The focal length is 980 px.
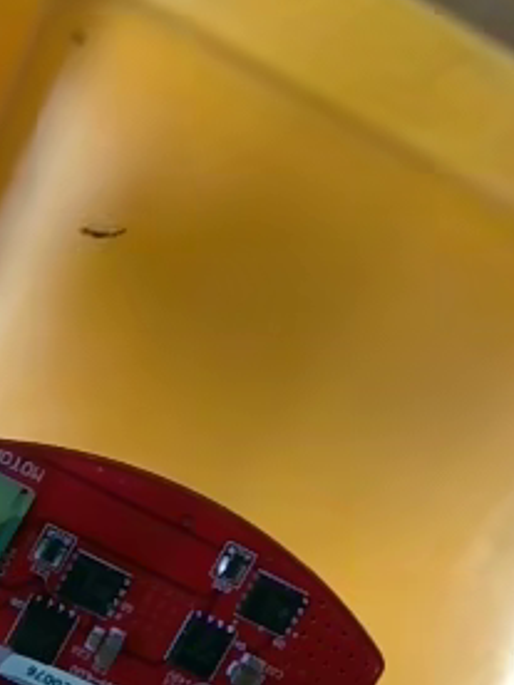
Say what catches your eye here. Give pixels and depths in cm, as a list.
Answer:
- round red circuit board [90,656]: 10.9 cm

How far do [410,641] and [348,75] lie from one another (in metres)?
0.15

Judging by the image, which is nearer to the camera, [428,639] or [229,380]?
[229,380]

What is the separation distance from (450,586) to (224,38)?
0.502ft

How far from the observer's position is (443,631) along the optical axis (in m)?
0.23

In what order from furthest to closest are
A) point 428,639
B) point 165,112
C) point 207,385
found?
point 428,639
point 207,385
point 165,112

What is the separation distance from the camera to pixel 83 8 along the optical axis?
182 mm

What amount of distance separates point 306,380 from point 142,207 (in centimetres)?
5.1

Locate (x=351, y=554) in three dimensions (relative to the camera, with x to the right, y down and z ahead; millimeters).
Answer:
(22, 49, 226)

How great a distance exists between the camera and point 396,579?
0.23 metres

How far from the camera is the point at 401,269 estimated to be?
0.20 metres

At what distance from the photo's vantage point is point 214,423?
0.699 ft

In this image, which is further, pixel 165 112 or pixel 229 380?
pixel 229 380

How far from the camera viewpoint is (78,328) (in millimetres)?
204

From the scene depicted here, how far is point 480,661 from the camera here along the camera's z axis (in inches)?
9.41

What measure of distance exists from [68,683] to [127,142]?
4.42 inches

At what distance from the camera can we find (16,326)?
7.97 inches

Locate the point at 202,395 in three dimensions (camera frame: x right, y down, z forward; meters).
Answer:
(-0.012, 0.011, 0.211)
